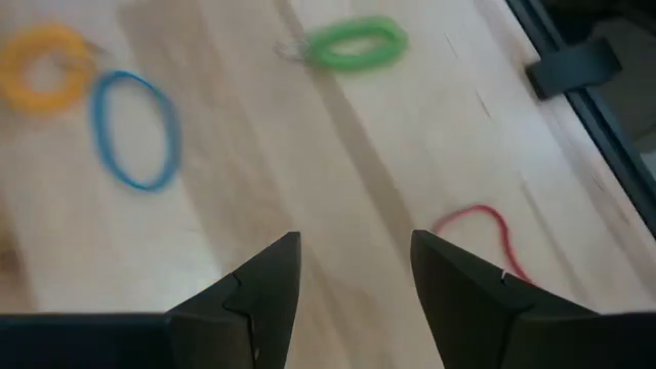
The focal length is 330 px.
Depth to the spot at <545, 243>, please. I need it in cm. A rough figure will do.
The depth is 19 cm.
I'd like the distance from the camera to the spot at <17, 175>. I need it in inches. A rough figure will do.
I'd estimate 7 in.
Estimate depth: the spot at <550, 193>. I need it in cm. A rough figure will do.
Around 19 cm.
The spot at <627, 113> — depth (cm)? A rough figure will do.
Close to 21 cm.
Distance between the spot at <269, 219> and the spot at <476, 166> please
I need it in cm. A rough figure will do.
Roughly 12 cm.
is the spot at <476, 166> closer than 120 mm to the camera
no
